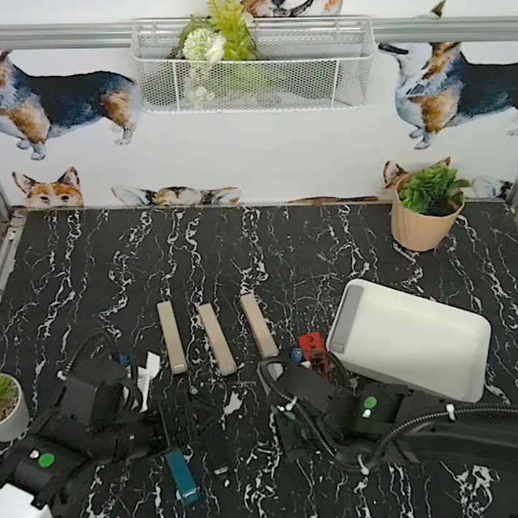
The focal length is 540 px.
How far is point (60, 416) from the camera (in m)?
0.60
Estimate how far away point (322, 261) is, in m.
1.14
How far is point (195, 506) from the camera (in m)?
0.83
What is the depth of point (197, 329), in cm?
103.8
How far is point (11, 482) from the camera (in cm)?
53.7
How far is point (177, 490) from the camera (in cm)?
83.5
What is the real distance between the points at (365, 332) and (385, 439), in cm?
48.1
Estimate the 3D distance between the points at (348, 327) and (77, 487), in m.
0.59
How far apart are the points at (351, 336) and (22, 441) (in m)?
0.63
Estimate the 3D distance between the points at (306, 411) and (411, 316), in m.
0.47
